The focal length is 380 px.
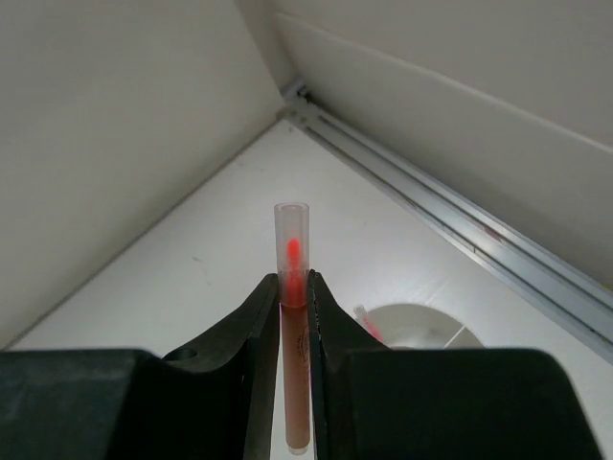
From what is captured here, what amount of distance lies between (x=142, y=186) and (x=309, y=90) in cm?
33.2

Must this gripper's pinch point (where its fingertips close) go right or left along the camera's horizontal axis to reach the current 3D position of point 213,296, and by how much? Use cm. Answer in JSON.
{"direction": "left", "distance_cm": 12.7}

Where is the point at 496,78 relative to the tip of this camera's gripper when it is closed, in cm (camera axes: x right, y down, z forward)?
(17.1, -15.6, 18.2)

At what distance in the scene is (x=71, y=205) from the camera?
55.4 centimetres

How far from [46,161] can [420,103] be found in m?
0.49

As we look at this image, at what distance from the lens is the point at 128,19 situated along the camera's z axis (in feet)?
1.51

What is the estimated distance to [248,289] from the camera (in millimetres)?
511

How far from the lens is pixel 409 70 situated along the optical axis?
41.7 cm

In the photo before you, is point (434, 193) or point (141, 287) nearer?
point (434, 193)

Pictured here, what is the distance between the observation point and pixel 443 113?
42.3 centimetres

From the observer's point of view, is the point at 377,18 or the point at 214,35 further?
the point at 214,35

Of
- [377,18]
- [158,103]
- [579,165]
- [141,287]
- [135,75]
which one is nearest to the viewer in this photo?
[579,165]

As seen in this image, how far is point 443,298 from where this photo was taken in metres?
0.42

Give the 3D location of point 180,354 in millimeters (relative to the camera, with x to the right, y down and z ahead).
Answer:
(-25, 24, 74)

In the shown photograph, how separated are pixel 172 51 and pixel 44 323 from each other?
18.71 inches

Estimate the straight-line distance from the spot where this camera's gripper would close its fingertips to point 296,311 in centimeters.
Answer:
1.2

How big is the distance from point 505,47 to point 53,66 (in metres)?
0.48

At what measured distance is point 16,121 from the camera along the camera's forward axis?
17.84 inches

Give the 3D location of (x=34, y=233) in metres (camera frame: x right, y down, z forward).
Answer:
(-0.399, 0.001, 0.546)

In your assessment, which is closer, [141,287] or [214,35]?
[214,35]

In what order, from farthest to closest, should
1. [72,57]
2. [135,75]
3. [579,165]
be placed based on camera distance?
1. [135,75]
2. [72,57]
3. [579,165]

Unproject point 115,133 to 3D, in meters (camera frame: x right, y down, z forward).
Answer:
(-0.273, -0.140, 0.531)

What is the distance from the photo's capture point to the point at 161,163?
1.969 ft

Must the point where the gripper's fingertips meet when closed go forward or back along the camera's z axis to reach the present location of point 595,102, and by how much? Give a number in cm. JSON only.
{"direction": "forward", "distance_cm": 12.6}

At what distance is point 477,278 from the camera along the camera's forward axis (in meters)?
0.42

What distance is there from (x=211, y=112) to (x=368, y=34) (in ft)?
0.92

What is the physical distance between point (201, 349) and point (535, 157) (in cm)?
38.1
